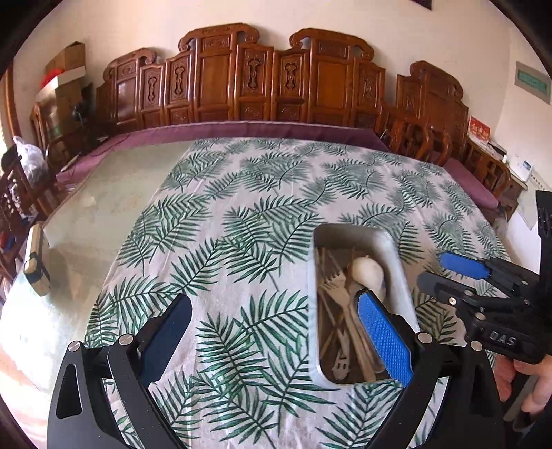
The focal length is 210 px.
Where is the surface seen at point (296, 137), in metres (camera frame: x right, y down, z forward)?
(0.099, -0.463, 0.936)

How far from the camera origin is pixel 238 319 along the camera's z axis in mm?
244

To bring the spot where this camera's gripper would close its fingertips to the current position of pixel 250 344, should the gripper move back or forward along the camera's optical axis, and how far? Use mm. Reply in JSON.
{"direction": "forward", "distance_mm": 92}

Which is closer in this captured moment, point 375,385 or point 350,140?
point 375,385

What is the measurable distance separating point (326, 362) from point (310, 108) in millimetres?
1267

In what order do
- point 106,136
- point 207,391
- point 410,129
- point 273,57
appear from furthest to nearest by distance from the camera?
point 106,136, point 273,57, point 410,129, point 207,391

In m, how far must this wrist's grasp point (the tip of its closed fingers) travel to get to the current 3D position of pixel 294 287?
0.156

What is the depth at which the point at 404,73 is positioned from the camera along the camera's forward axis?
0.900m

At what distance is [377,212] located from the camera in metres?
0.400

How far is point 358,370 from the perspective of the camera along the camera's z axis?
19.8 centimetres

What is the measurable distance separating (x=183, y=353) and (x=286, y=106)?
1274mm

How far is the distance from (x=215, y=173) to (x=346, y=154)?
38.9 cm

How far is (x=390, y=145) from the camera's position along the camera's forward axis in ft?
3.163

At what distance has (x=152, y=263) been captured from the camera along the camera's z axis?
0.291 metres

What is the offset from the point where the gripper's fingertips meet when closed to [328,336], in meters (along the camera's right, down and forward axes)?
(0.064, 0.087, 0.098)

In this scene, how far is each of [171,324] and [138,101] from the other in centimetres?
163.1

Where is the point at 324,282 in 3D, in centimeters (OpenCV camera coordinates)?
(6.6, 6.3, 27.7)

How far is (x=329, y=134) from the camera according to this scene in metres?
1.002

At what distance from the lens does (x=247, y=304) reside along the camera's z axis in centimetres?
25.8

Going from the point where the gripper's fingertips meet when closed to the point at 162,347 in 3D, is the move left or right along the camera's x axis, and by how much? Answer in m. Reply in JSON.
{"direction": "left", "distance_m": 0.051}

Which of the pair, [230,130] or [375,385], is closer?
[375,385]

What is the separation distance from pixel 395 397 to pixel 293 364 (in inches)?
5.50

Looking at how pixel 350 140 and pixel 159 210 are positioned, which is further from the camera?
pixel 350 140

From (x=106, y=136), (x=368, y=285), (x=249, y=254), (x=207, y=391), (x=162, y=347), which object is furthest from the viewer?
(x=106, y=136)

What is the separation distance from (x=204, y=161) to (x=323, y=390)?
0.548 meters

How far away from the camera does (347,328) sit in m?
0.235

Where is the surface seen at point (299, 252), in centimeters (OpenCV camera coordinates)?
(3.6, 2.7, 32.1)
